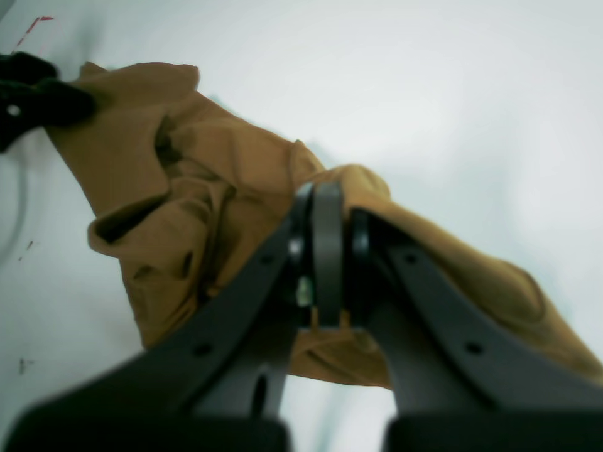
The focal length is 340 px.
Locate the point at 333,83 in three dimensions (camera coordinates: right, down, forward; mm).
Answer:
(34, -146, 351)

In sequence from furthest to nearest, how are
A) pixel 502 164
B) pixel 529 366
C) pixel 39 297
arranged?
pixel 39 297 → pixel 502 164 → pixel 529 366

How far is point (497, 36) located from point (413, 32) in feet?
0.265

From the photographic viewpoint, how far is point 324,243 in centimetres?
9.1

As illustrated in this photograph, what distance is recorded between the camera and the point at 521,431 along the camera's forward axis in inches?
1.39

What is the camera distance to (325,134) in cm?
33.1

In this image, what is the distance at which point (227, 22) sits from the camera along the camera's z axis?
451mm

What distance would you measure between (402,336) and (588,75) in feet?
1.074

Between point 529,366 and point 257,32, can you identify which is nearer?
point 529,366

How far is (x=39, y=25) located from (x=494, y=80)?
725 millimetres

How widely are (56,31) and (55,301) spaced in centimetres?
47.7

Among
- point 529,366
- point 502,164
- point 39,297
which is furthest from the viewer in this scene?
point 39,297

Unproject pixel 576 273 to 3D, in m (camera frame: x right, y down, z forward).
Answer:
(0.196, 0.034, 0.223)

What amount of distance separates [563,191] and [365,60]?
224 millimetres

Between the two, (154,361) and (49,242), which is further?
(49,242)

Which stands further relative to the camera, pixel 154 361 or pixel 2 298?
pixel 2 298

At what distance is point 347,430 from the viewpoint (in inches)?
9.76

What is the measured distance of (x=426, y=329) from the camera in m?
0.063

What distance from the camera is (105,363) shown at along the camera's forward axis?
0.322m

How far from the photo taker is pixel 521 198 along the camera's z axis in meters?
0.253

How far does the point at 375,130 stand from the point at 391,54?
91 mm

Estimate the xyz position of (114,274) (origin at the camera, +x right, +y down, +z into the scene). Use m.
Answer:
(-0.181, 0.047, 0.358)

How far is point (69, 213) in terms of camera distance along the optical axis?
1.361 ft
